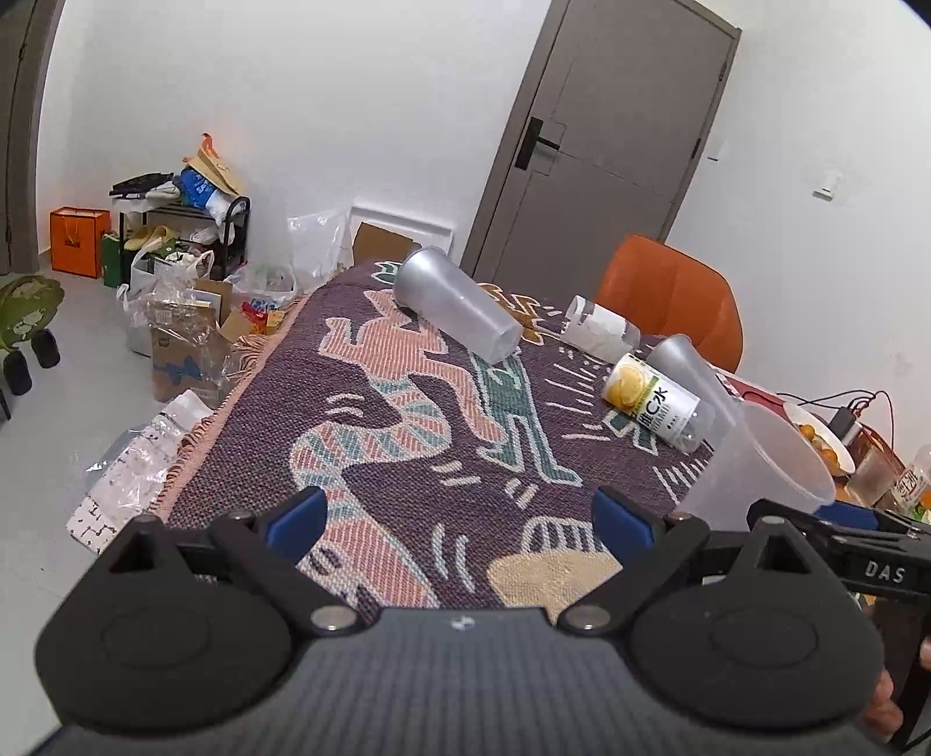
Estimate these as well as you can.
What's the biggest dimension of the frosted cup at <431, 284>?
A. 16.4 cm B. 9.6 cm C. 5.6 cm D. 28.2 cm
A. 16.4 cm

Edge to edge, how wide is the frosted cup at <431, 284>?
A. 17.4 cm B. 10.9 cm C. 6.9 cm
C. 6.9 cm

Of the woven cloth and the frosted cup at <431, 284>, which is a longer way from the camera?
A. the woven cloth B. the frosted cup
B. the frosted cup

